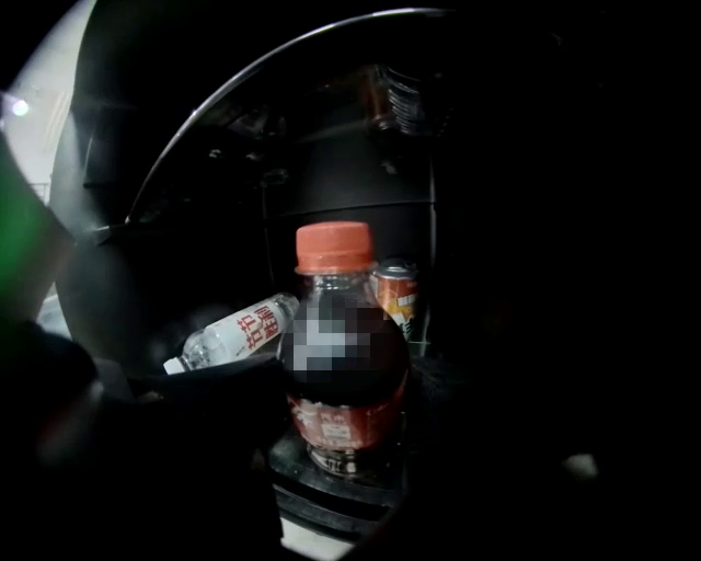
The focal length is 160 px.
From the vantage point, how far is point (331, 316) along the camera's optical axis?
0.067 metres

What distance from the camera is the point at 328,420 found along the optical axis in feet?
0.200

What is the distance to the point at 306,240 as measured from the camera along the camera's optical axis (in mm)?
65

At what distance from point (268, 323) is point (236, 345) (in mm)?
65

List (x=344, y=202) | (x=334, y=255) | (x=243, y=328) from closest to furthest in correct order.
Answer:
(x=334, y=255) < (x=243, y=328) < (x=344, y=202)

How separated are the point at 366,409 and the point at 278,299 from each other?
0.885ft

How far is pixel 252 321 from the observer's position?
0.225 meters

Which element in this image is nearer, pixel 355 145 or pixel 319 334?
pixel 319 334

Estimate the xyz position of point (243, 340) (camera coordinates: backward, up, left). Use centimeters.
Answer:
(-20.1, -9.2, 13.9)

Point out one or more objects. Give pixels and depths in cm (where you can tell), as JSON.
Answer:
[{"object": "drink can", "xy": [398, 289], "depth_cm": 20.7}, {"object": "water bottle", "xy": [234, 332]}, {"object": "soda bottle", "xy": [342, 361], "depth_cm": 6.1}, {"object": "orange cap", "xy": [335, 248], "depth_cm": 6.1}]

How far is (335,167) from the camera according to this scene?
23.9cm

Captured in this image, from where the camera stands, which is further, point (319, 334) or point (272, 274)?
point (272, 274)

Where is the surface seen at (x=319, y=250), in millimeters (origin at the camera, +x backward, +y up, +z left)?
(-61, 9, 9)

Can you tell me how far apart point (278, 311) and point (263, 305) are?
0.029m

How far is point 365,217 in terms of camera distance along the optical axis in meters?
0.245

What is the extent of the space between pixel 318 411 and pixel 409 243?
228mm

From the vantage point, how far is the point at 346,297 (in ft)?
0.222

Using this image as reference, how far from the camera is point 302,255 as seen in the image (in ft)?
0.216
